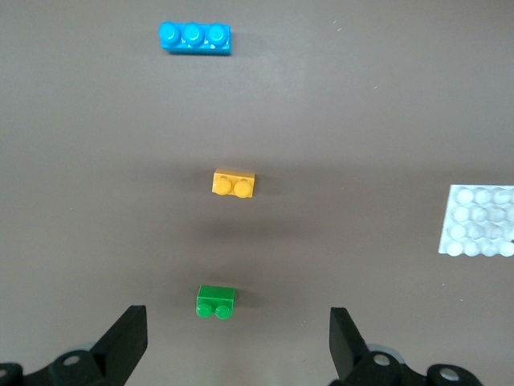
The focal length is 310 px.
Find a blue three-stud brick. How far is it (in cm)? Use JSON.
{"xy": [181, 38], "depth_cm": 41.8}
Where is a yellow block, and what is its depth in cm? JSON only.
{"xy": [233, 182], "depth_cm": 47.9}
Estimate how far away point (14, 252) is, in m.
0.54
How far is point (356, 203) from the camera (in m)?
0.53
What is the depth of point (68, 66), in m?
0.46
